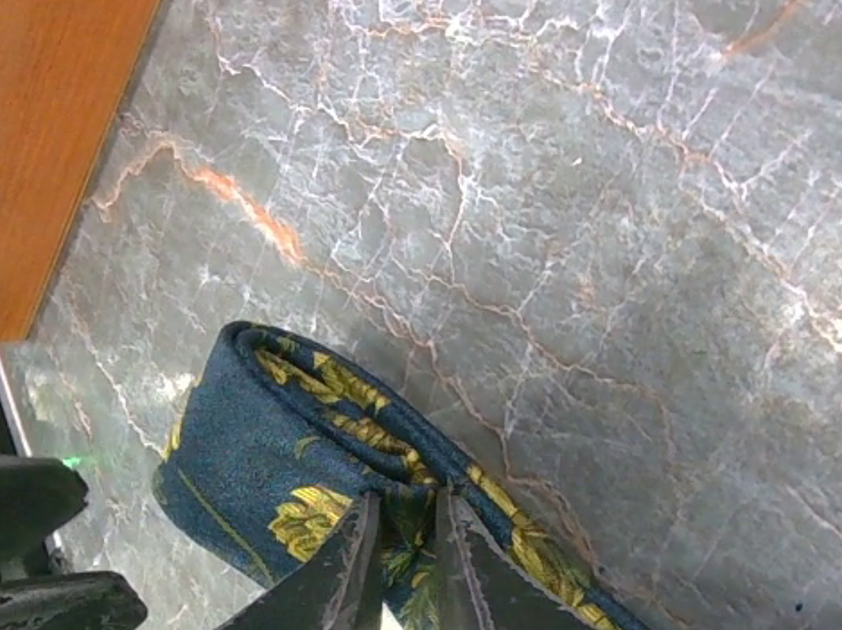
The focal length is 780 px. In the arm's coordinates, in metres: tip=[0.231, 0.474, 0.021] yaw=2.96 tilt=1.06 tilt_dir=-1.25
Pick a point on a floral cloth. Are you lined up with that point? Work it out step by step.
Floral cloth: pixel (297, 435)
Going straight down, the gripper lands at: (409, 511)
Error right in the picture: about -0.015 m
Error up in the picture: about 0.015 m
Picture right, in the arm's axes = (cos(yaw), sin(yaw)) = (cos(2.96), sin(2.96)) = (-0.984, 0.181)
Picture up, in the arm's axes = (-sin(yaw), cos(yaw)) = (-0.181, -0.984)
Move = error right * picture right + error up * picture up = -0.015 * (-0.984, 0.181) + 0.015 * (-0.181, -0.984) = (0.012, -0.017) m
Target = tip + move = (0.231, 0.474) + (0.012, -0.017) = (0.243, 0.457) m
Length of the move = sqrt(0.012^2 + (-0.017)^2) = 0.021 m
Lined up (within 0.02 m)? 0.021 >= 0.02, so no
